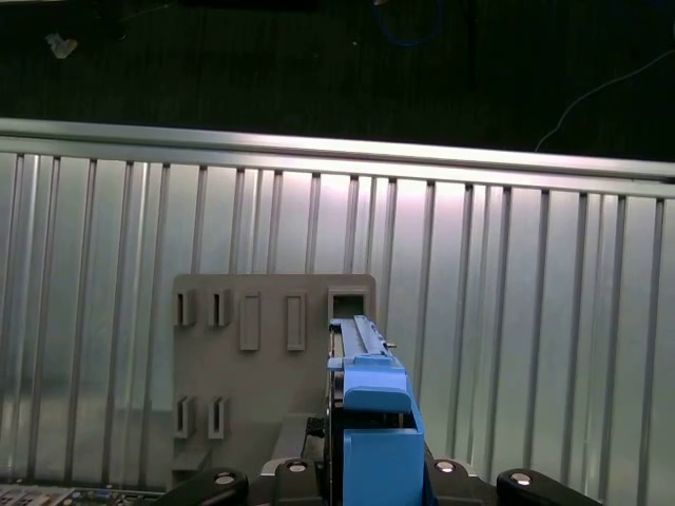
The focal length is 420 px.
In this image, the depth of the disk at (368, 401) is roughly 4 in.
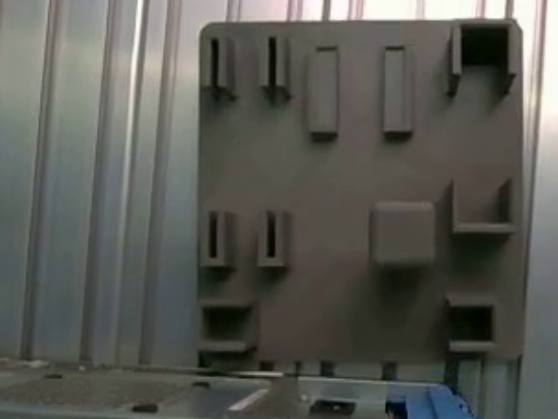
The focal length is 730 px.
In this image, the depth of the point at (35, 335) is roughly 20 in.
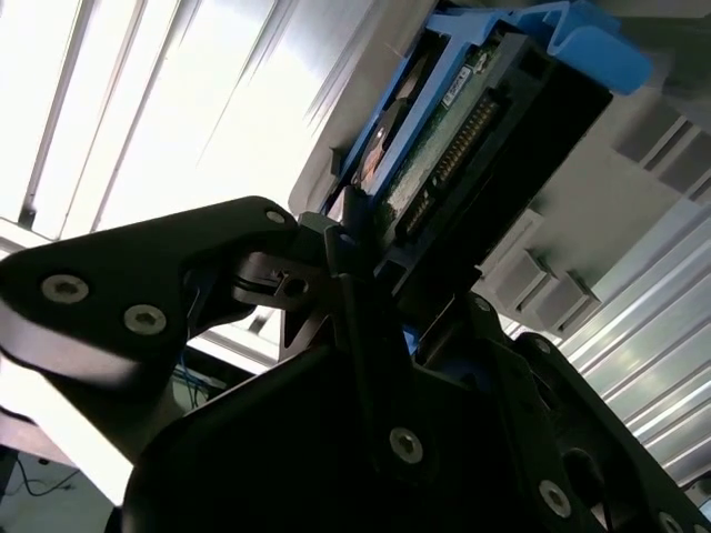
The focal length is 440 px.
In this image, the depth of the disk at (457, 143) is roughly 4 in.
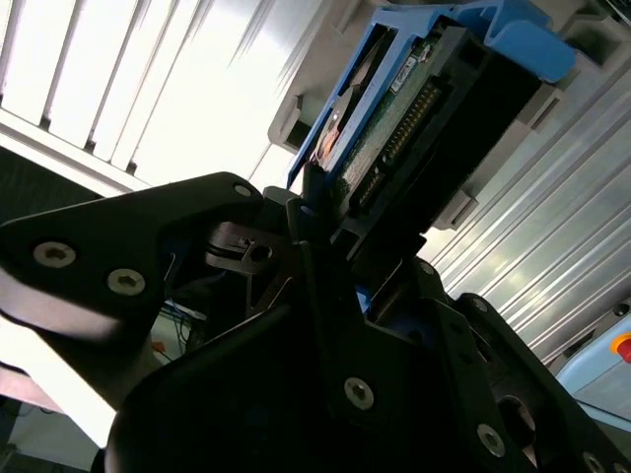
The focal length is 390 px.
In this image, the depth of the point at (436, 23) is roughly 4 in.
